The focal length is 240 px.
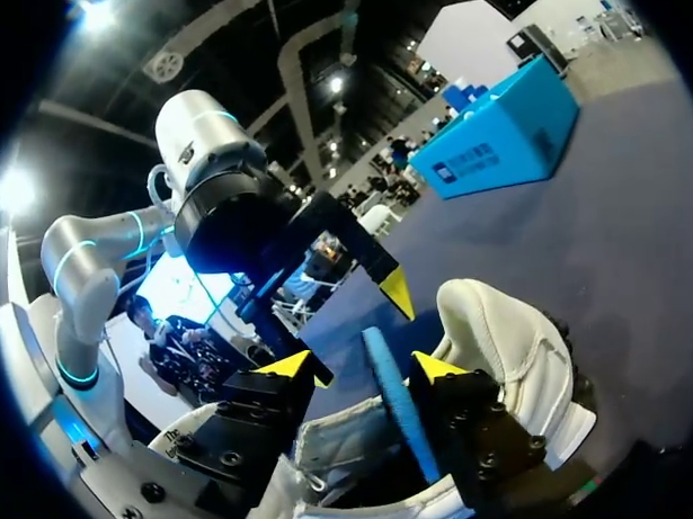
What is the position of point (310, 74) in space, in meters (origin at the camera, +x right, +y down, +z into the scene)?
(-1.056, -4.924, 4.869)

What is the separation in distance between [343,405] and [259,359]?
11.232 feet

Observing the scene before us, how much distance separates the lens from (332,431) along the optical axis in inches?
3.86

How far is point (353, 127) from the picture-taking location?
22.116ft

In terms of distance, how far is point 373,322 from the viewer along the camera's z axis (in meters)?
0.413

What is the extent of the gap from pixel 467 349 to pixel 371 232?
6.377 ft

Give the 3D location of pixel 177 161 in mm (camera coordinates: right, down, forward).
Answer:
(-162, -93, 169)

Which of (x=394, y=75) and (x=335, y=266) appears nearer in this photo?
(x=335, y=266)

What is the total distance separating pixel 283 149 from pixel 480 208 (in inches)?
293.49

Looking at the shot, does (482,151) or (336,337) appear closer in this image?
(482,151)

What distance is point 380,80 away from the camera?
560.2 cm

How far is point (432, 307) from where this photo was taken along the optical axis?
299 mm

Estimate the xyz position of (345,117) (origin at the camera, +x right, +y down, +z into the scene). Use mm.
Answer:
(-106, -4584, 6692)

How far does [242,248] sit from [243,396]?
0.104 metres

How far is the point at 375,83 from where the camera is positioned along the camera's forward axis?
572.5cm

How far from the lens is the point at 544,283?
162 millimetres

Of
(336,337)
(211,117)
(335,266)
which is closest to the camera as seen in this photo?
(211,117)

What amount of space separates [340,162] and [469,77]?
4.641m

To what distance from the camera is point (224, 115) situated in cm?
19.3

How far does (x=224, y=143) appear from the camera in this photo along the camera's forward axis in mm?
169

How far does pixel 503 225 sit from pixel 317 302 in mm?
3140

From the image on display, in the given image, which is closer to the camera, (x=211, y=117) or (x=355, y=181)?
(x=211, y=117)

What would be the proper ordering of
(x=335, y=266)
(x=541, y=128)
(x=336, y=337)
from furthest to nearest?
(x=335, y=266) → (x=336, y=337) → (x=541, y=128)
